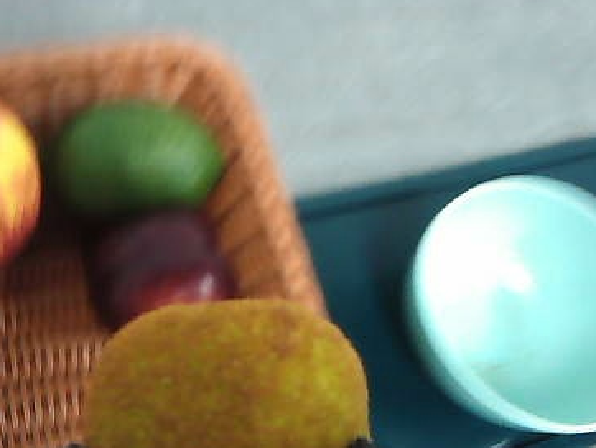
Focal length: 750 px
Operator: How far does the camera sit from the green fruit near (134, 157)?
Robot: Roughly 32.2 centimetres.
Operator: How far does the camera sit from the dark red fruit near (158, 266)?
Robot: Roughly 29.9 centimetres.
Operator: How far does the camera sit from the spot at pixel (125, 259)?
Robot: Roughly 30.3 centimetres.
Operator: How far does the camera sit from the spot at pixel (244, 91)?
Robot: Roughly 35.6 centimetres.
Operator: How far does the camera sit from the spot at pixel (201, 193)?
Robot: Roughly 33.6 centimetres.
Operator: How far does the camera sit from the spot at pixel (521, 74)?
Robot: Roughly 49.4 centimetres.
